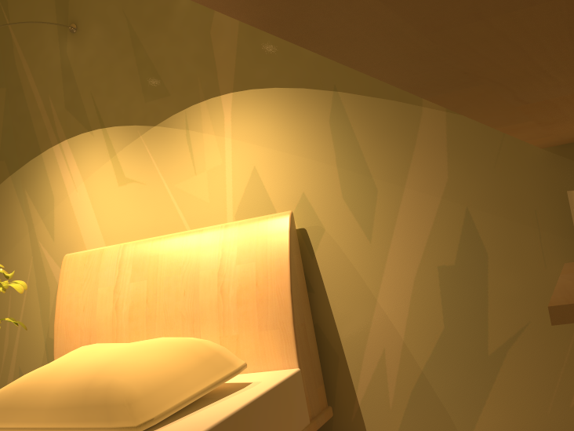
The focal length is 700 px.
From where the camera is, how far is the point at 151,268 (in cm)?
261

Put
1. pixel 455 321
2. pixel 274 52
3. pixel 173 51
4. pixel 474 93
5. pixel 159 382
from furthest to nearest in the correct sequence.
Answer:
1. pixel 173 51
2. pixel 274 52
3. pixel 455 321
4. pixel 159 382
5. pixel 474 93

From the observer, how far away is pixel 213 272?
2479 millimetres

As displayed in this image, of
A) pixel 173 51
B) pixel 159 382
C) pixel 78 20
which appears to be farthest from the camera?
pixel 78 20

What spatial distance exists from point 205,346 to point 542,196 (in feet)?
3.72

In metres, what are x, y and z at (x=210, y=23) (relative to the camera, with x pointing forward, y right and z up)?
(2.58, -0.29, 0.71)

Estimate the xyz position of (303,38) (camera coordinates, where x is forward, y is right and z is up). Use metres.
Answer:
(0.40, 0.01, 0.10)

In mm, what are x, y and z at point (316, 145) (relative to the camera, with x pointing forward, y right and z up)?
(2434, 104, 246)

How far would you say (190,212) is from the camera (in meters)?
2.66

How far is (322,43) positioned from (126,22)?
2.50 metres

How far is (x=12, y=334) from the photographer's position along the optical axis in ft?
10.1

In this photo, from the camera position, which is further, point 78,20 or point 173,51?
point 78,20

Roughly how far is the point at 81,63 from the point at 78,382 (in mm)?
1378

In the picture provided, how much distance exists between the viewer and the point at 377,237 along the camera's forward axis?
7.74 feet

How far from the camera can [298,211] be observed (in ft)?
8.13

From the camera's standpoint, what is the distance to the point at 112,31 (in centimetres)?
277

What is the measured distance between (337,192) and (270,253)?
0.31 meters

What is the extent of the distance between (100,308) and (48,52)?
1088mm

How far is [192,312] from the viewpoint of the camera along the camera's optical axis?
8.12 feet

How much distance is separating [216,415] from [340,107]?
3.63ft

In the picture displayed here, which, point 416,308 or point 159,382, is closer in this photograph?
point 159,382

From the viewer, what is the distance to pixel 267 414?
202cm
